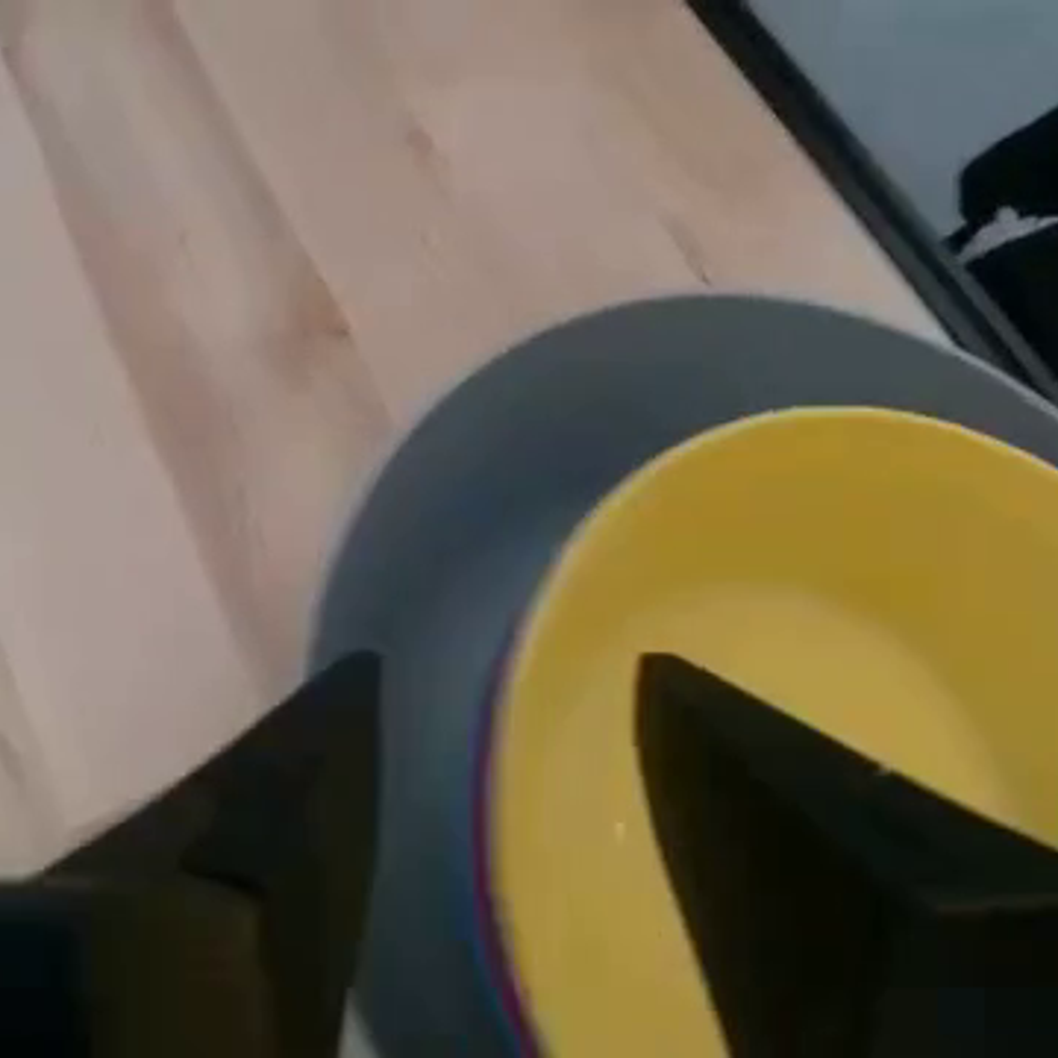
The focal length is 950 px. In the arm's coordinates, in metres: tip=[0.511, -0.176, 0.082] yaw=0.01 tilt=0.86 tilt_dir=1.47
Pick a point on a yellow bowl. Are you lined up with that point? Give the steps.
Yellow bowl: at (891, 677)
Where the gripper would land if lowered straight down: (507, 717)
Gap right in the image ≈ 0.071 m
Gap up in the image ≈ 0.019 m
Image right, in the arm's axes = (cos(yaw), sin(yaw)) = (cos(0.01), sin(0.01)) = (1.000, 0.010)
Image up, in the arm's axes = (-sin(yaw), cos(yaw)) = (-0.010, 1.000)
Move = gap right × image right + gap up × image up = 0.071 × (1.000, 0.010) + 0.019 × (-0.010, 1.000) = (0.071, 0.020) m
New position = tip + move = (0.511, -0.176) + (0.071, 0.020) = (0.582, -0.156) m
Length of the move = √(0.071² + 0.020²) = 0.074 m
Lined up (within 0.02 m)? 0.074 ≥ 0.02, so no
